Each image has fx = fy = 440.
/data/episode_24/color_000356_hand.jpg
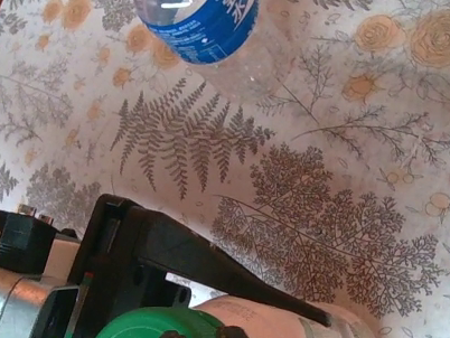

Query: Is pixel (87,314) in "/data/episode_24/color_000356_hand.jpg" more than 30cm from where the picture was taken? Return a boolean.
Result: false
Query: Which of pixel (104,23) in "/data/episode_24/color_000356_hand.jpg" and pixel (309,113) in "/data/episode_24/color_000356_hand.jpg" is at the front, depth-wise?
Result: pixel (309,113) in "/data/episode_24/color_000356_hand.jpg"
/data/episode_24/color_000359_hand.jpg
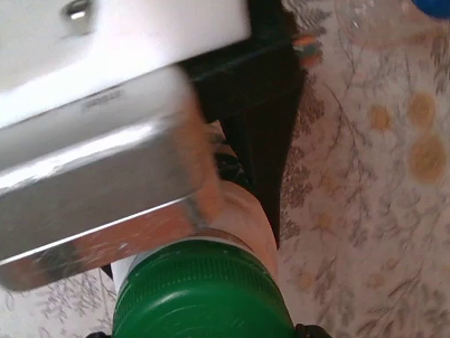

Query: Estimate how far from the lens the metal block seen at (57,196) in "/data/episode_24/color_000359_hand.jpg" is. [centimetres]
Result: 5.6cm
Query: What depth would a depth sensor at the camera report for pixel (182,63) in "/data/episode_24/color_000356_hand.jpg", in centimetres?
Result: 38.5cm
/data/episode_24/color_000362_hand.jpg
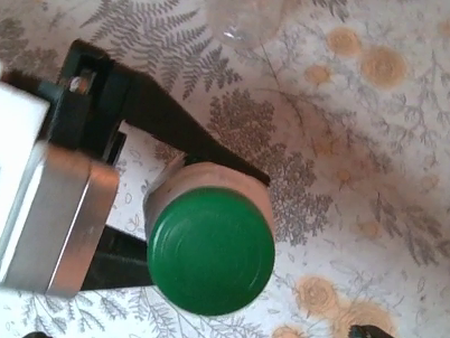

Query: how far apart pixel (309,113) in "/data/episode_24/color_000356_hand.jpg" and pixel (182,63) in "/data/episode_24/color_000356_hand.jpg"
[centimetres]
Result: 12.9cm
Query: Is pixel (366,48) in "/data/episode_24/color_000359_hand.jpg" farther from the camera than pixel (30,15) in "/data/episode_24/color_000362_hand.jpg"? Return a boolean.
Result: false
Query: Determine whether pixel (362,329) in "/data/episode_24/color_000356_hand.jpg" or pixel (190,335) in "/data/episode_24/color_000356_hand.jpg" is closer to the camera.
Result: pixel (190,335) in "/data/episode_24/color_000356_hand.jpg"
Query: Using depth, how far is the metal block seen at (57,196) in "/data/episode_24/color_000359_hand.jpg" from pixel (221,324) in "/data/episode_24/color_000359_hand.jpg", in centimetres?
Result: 4.5cm
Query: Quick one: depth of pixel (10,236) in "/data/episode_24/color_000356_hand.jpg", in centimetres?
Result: 12.0cm
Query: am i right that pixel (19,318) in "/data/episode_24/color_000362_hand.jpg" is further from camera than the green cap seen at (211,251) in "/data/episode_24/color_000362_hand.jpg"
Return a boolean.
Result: true
